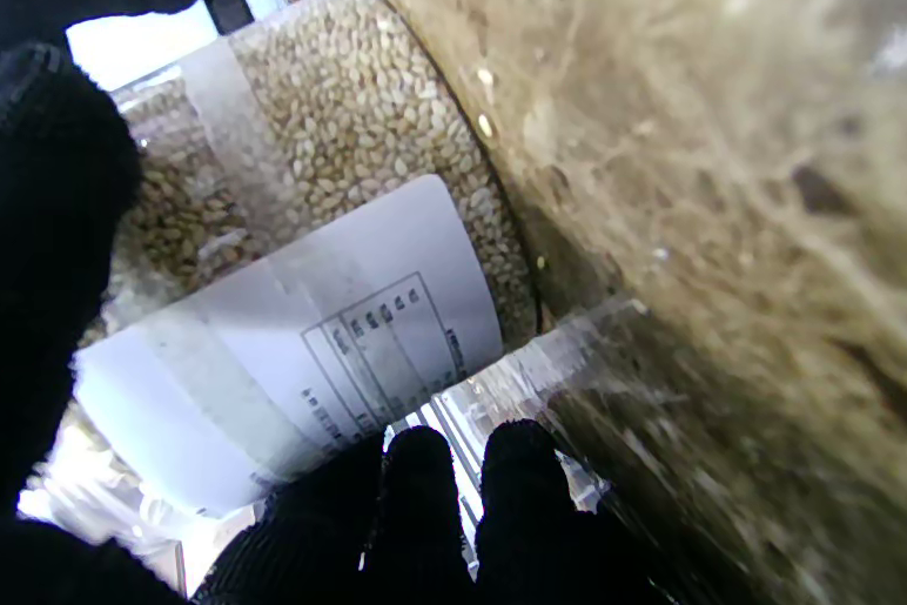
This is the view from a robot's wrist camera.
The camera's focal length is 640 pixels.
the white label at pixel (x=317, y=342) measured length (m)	0.06
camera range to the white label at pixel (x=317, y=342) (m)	0.09
